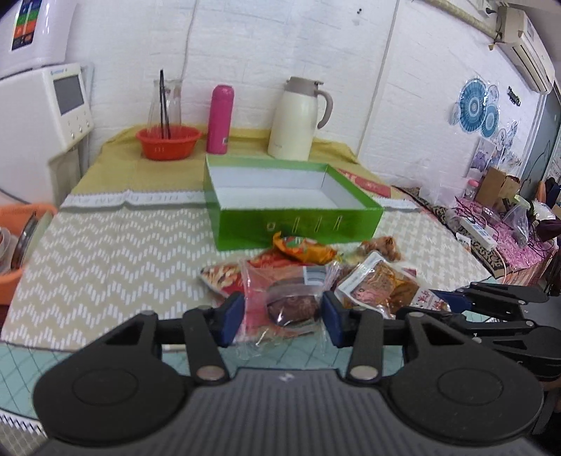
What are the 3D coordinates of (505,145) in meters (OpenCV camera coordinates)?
(1.530, -0.624, 1.291)

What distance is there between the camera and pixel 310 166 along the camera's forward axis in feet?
1.899

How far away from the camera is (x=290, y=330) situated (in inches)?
5.54

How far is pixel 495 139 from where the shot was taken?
1225mm

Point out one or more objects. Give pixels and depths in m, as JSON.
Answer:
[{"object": "tablecloth", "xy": [105, 253], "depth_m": 0.299}, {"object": "dark brown cake", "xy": [291, 303], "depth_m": 0.144}, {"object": "green box", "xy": [295, 225], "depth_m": 0.383}]

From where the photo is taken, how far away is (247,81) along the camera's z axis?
27.56 inches

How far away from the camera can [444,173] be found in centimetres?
122.3

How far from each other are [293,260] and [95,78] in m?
0.775

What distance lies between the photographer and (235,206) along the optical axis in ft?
1.558

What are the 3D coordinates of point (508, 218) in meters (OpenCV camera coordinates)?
(1.263, -0.088, 1.103)

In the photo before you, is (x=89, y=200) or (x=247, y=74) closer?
(x=89, y=200)

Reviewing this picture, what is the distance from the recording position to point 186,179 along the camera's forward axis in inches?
20.85

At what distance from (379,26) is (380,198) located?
660mm

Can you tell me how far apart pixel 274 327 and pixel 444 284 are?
397 mm

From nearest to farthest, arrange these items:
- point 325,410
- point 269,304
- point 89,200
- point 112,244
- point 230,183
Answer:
point 325,410 → point 269,304 → point 112,244 → point 89,200 → point 230,183

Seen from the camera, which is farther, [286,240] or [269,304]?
[286,240]

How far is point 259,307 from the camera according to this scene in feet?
0.478

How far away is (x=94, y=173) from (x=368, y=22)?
976 mm
